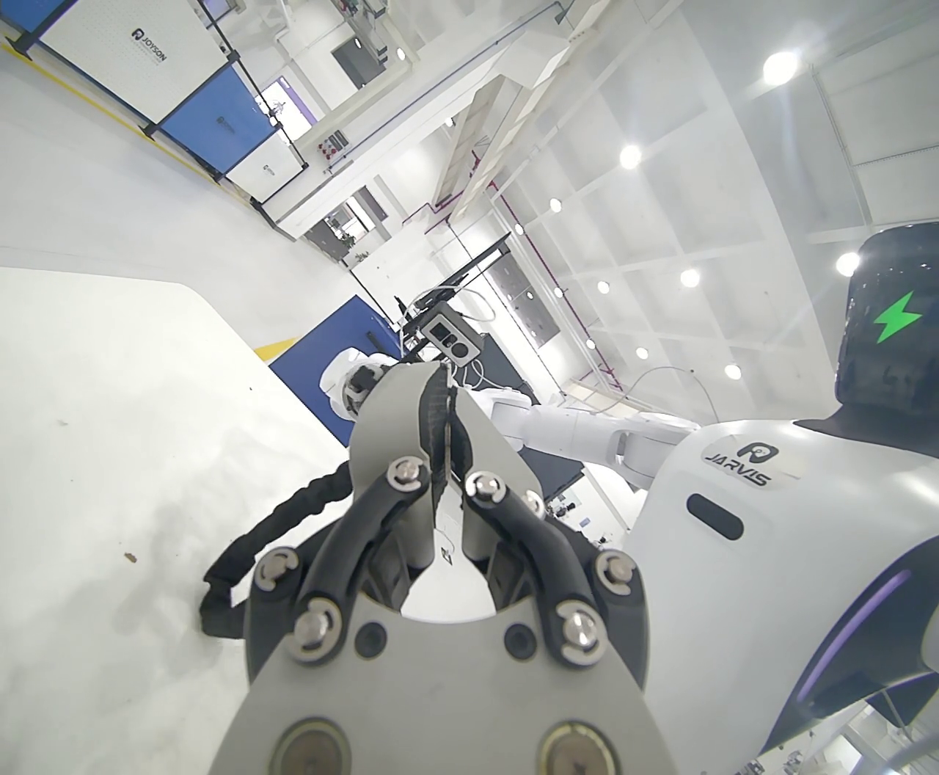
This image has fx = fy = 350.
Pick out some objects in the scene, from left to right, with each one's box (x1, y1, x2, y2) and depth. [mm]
blue partition panel: [161, 65, 275, 173], 3537 mm
white partition panel: [226, 133, 302, 202], 4535 mm
blue partition panel: [271, 296, 399, 445], 1222 mm
round ceiling light: [619, 145, 642, 170], 3841 mm
round ceiling light: [680, 269, 701, 288], 4141 mm
round ceiling light: [763, 51, 799, 86], 2080 mm

